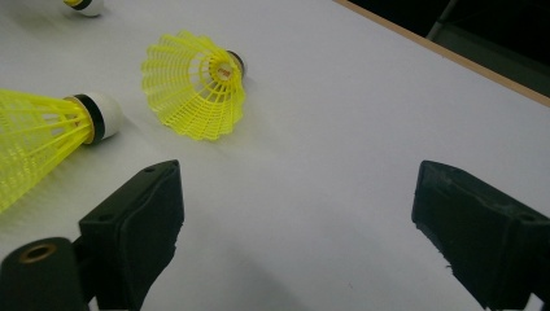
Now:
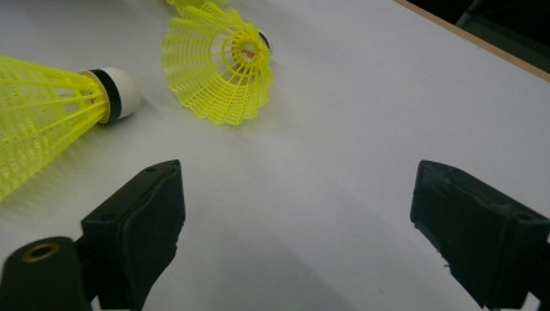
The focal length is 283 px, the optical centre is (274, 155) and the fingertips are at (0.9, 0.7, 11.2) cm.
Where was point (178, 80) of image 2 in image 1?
[158, 101]
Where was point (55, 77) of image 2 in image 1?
[41, 104]
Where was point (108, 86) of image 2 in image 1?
[91, 109]
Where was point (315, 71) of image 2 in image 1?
[289, 86]
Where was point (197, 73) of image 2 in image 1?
[176, 93]
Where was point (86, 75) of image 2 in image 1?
[70, 100]
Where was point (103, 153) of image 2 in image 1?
[88, 172]
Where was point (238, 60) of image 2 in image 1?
[215, 79]
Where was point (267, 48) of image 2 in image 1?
[241, 67]
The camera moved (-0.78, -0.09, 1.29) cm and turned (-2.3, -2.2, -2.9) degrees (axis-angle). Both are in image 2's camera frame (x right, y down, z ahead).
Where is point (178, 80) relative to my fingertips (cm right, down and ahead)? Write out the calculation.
Match in image 1: (158, 101)
Lens distortion: small
With the camera's turn undone = (158, 101) rotated by (2.3, 2.2, 2.9) degrees = (173, 85)
Disparity in x = 173 - 178 = -5 px, too small to triangulate
Estimated depth: about 16.6 cm
Right of the camera = (x - centre x) * depth / focal length = (178 - 274) * 16.6 / 283 = -5.6 cm
Down from the camera = (y - centre y) * depth / focal length = (80 - 155) * 16.6 / 283 = -4.4 cm
Offset = (right, down, depth) - fingertips = (-5.6, -4.4, 16.6) - (0.9, 0.7, 11.2) = (-6.5, -5.1, 5.4) cm
Between the fingers? no
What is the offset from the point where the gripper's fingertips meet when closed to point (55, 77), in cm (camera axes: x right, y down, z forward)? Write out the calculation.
Match in image 1: (41, 104)
Lens distortion: small
With the camera's turn undone = (41, 104) rotated by (2.3, 2.2, 2.9) degrees = (60, 83)
Disparity in y = 83 - 77 = 6 px, too small to triangulate
Estimated depth: about 11.8 cm
Right of the camera: about -9.3 cm
Down from the camera: about -3.3 cm
Offset = (right, down, depth) - fingertips = (-9.3, -3.3, 11.8) - (0.9, 0.7, 11.2) = (-10.2, -4.0, 0.6) cm
Between the fingers? no
